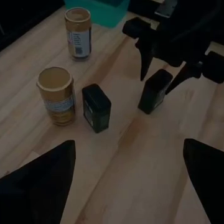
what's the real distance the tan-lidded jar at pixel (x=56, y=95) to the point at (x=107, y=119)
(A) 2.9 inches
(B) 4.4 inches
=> (B)
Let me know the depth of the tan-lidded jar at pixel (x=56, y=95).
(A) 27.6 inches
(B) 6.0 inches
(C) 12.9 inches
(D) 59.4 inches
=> (C)
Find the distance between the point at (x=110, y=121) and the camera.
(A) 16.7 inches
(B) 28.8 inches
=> (A)
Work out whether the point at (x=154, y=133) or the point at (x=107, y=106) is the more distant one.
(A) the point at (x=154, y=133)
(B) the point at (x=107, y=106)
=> (A)
